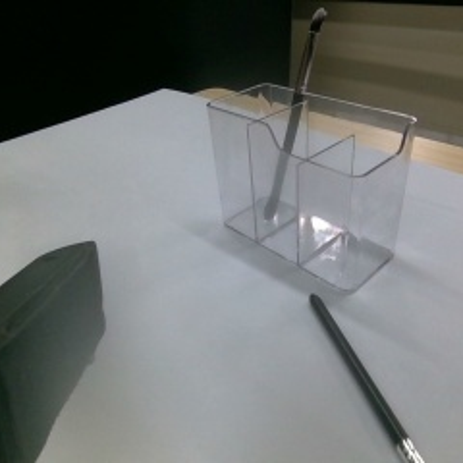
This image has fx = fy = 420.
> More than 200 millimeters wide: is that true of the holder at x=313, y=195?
Nope
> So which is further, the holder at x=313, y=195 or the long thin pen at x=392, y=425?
The holder
